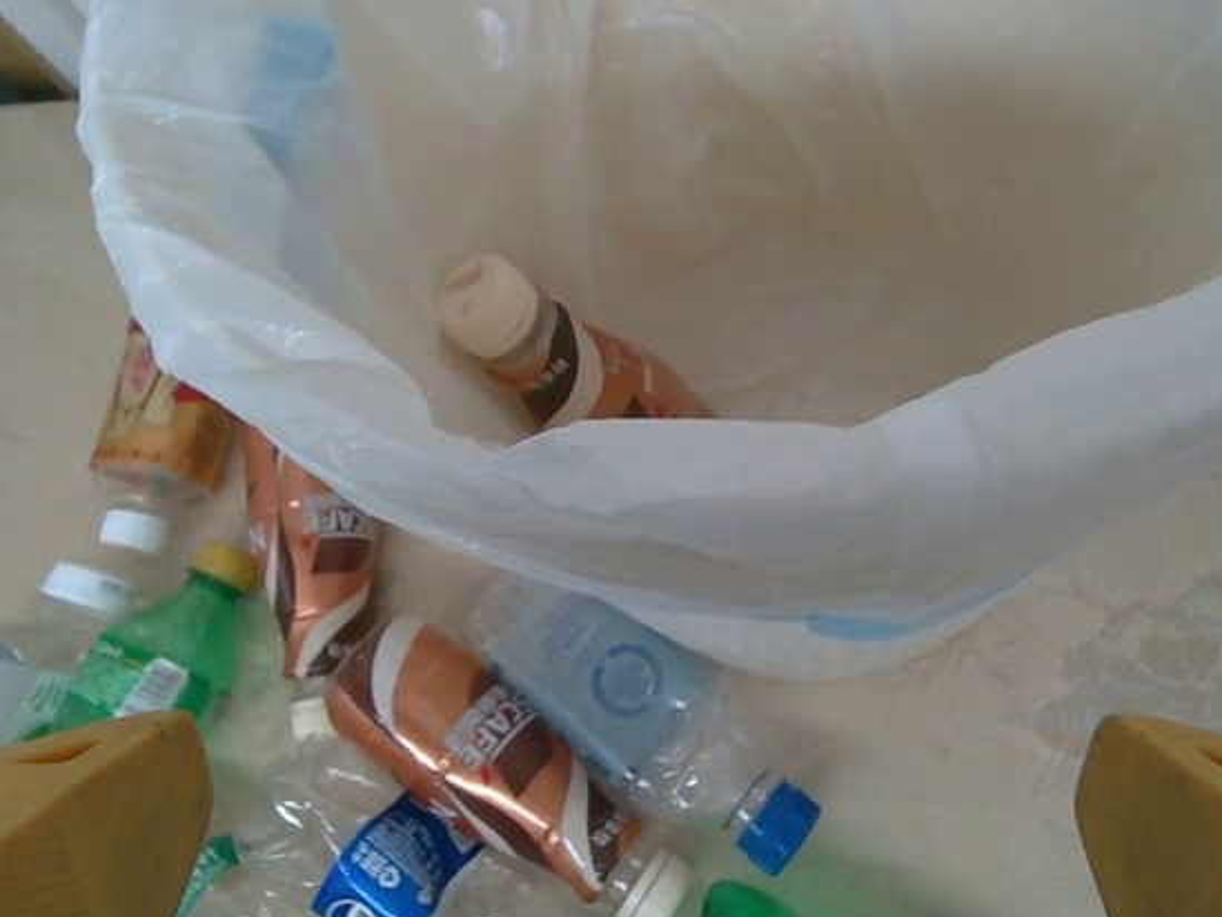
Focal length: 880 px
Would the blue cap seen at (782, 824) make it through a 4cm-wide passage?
Yes.
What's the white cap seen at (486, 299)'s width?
Approximately 3.3cm.
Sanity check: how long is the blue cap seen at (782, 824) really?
Approximately 3.1cm.
